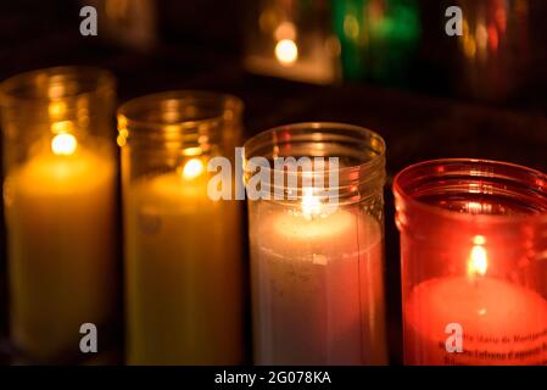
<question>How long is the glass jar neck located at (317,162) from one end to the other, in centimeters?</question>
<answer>~6.7 centimeters.</answer>
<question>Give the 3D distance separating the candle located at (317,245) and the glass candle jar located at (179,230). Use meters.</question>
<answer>~0.095 meters.</answer>
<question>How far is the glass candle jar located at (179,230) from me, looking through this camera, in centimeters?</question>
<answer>~63.0 centimeters.</answer>
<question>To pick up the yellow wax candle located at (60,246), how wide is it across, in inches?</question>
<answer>~2.3 inches.</answer>
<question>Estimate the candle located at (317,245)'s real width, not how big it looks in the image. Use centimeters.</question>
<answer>~6.1 centimeters.</answer>
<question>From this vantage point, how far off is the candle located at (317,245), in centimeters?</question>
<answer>~56.3 centimeters.</answer>
